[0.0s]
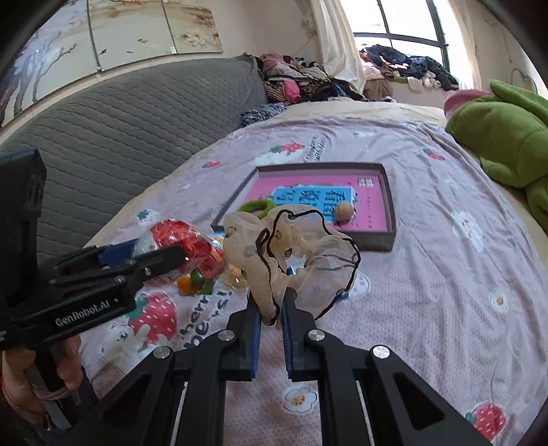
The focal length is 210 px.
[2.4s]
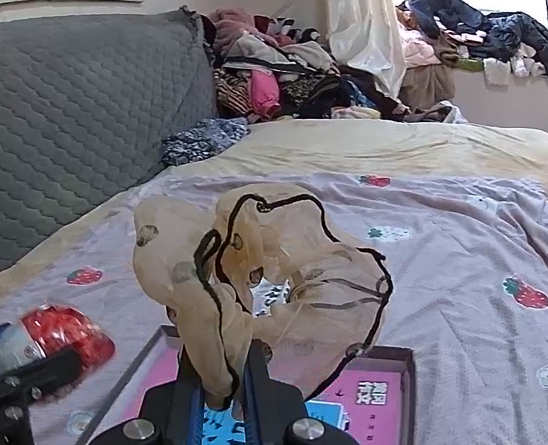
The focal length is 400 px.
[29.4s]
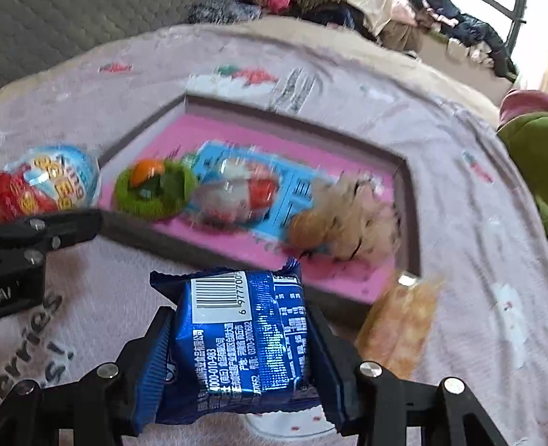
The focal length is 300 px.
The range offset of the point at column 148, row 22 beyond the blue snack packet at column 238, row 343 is 71 cm.
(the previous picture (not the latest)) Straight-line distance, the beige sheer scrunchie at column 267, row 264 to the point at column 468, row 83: 273 cm.
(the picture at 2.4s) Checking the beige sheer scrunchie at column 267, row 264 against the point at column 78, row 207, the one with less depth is the beige sheer scrunchie at column 267, row 264.
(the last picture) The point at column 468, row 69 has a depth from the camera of 194 cm.
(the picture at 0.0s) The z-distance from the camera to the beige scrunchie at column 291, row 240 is 13 cm.
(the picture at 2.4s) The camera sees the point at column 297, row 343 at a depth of 12 cm.
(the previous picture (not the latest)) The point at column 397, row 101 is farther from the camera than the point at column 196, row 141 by 81 cm.
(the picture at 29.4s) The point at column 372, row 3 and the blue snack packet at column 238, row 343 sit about 242 cm from each other.
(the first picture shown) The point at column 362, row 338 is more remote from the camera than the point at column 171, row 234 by 3 cm.
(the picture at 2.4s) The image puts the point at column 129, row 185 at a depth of 117 cm.
